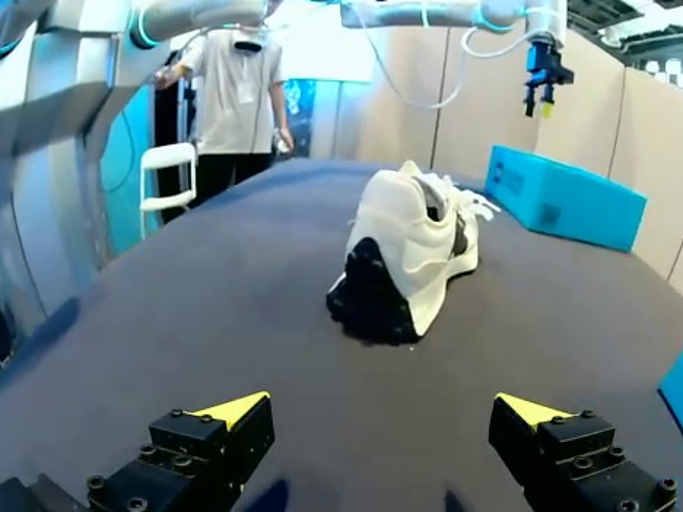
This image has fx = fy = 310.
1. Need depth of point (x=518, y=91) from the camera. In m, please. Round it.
1.53
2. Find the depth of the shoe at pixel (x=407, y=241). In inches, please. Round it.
8
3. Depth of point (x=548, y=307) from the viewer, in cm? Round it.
28
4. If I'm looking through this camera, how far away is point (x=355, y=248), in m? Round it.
0.22
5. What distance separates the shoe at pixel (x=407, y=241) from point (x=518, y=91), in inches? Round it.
79
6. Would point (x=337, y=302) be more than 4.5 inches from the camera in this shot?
yes
